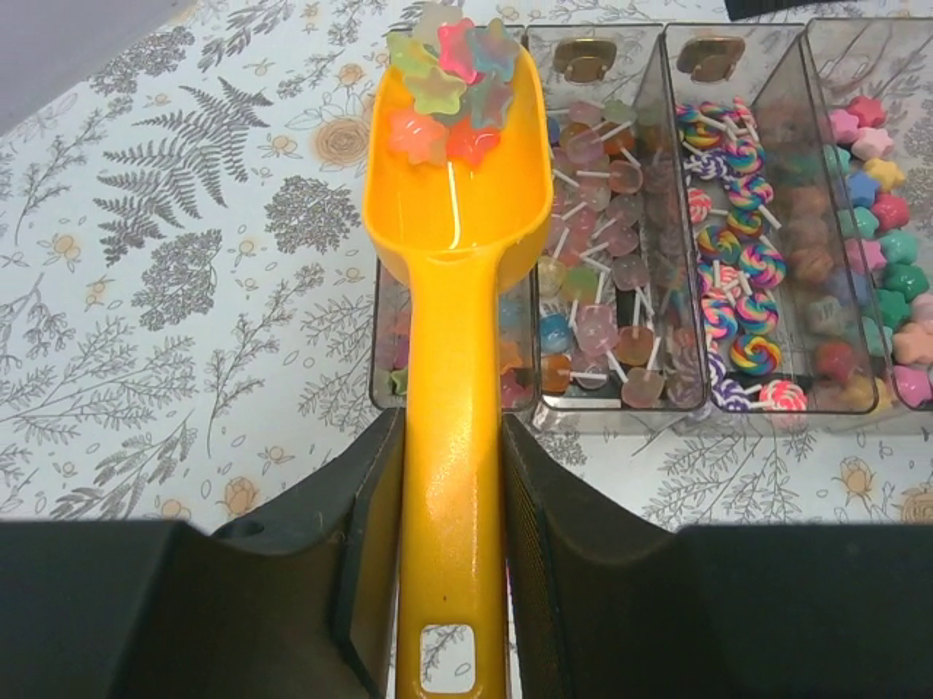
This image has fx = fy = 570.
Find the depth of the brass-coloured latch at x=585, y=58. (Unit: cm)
Approximately 35.2 cm.
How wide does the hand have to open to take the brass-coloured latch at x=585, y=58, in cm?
3.6 cm or so.
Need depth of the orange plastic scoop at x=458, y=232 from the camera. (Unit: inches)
7.8 in or so.
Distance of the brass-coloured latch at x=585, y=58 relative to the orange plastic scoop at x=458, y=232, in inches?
Looks like 8.8 in.
